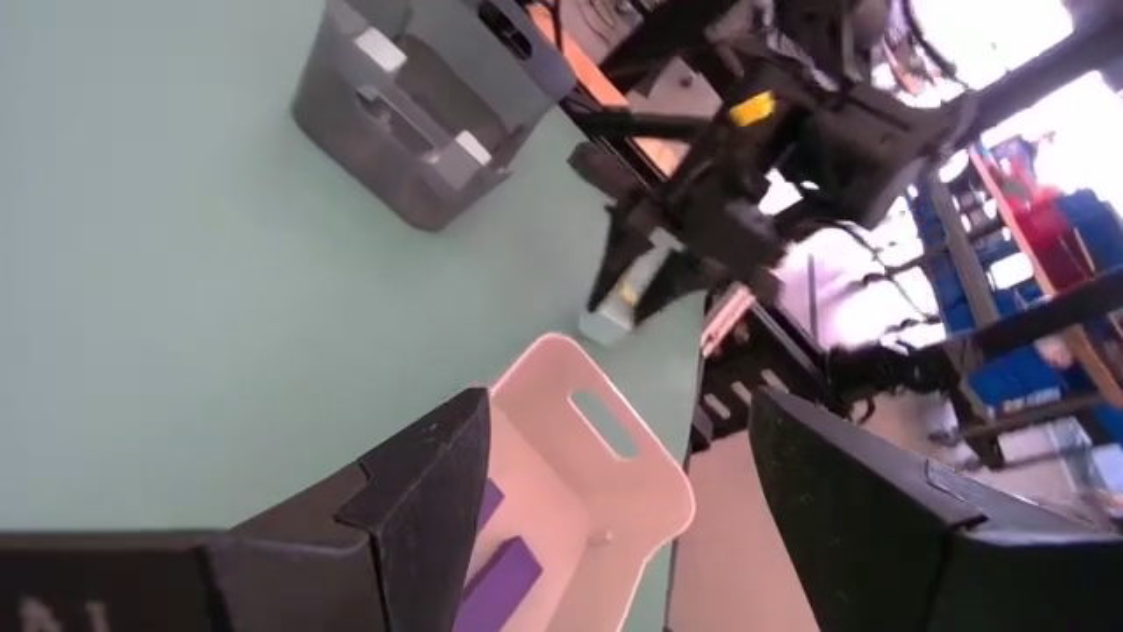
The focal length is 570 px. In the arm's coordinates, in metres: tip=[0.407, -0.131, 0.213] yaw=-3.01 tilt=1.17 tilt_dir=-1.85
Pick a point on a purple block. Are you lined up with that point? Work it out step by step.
Purple block: pixel (500, 585)
Going straight down, the gripper lands at: (244, 595)
Offset right in the image ≈ 0.114 m
Offset up in the image ≈ 0.018 m
Image right, in the arm's axes = (cos(yaw), sin(yaw)) = (cos(-3.01), sin(-3.01)) = (-0.991, -0.131)
Image up, in the arm's axes = (-sin(yaw), cos(yaw)) = (0.131, -0.991)
Move = offset right × image right + offset up × image up = 0.114 × (-0.991, -0.131) + 0.018 × (0.131, -0.991) = (-0.111, -0.033) m
Goal = tip + move = (0.407, -0.131) + (-0.111, -0.033) = (0.296, -0.164) m
Length of the move = √((-0.111)² + (-0.033)²) = 0.116 m
Lined up (within 0.02 m)? 0.116 ≥ 0.02, so no
